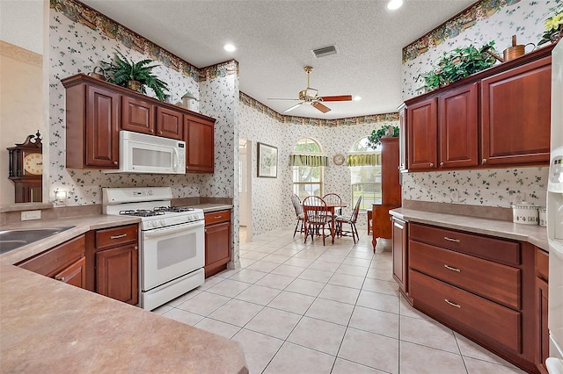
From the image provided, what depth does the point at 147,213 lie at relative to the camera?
2598 mm

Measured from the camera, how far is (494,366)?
1.68 m

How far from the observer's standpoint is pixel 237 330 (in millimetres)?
2090

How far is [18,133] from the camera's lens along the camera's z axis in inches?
81.5

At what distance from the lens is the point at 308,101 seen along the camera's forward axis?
4004 millimetres

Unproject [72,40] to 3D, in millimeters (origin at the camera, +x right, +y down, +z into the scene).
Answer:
(-1996, -1399, 2432)

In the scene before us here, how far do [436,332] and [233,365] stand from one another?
2269 millimetres

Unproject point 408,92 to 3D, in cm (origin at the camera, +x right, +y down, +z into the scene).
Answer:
(160, -119, 321)

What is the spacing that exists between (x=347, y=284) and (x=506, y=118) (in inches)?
88.3

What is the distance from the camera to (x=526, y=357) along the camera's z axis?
5.24 ft

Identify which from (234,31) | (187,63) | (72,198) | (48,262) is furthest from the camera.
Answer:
(187,63)

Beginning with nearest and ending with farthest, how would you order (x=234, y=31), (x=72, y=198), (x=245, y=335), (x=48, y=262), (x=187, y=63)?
1. (x=48, y=262)
2. (x=245, y=335)
3. (x=72, y=198)
4. (x=234, y=31)
5. (x=187, y=63)

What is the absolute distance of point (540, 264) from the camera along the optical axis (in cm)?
150

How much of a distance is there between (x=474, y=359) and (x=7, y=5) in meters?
4.39

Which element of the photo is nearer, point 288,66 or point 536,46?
point 536,46

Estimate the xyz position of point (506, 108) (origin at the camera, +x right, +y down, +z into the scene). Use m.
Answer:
(1.73, -0.61, 1.96)

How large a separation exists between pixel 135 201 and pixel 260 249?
2.38 meters

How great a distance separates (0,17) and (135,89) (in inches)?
39.2

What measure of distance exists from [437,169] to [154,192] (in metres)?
3.14

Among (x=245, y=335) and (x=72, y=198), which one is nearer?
(x=245, y=335)

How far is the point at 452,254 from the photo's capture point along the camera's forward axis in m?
2.03

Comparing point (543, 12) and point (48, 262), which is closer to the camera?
point (48, 262)

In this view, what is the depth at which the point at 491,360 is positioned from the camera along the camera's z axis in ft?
5.70
